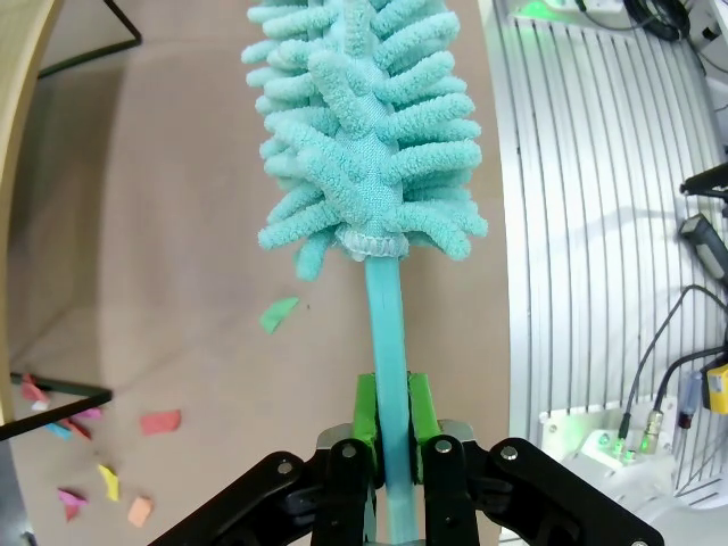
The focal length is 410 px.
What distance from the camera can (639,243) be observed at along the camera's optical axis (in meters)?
0.512

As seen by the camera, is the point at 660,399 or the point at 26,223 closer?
the point at 26,223

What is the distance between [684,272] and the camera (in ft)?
1.664

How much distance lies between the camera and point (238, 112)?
1.229 ft

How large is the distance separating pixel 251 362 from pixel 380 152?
0.304 m

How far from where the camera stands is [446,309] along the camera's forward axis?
1.200ft

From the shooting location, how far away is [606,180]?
519mm

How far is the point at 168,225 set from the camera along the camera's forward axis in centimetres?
36.9

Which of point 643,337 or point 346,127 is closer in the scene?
point 346,127

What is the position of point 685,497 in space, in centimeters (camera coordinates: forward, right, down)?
(48.7, 55.2, 37.8)

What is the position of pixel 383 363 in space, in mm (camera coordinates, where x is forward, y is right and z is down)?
(117, 5, 24)

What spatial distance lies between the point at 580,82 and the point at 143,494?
79.9cm

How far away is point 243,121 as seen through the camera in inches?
14.72

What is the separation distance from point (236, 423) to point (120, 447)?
0.144m

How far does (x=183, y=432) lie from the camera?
0.358m

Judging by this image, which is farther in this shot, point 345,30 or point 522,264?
point 522,264

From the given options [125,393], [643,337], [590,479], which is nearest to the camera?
[125,393]

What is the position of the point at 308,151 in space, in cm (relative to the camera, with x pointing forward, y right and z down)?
(9.3, -1.4, -3.0)

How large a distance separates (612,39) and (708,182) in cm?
34.1

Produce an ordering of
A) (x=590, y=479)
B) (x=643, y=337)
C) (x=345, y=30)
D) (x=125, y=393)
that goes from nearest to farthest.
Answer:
(x=345, y=30) → (x=125, y=393) → (x=590, y=479) → (x=643, y=337)

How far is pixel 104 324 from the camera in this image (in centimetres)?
36.4

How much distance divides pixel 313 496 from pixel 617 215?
58.0cm

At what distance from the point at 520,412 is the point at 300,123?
0.507 metres
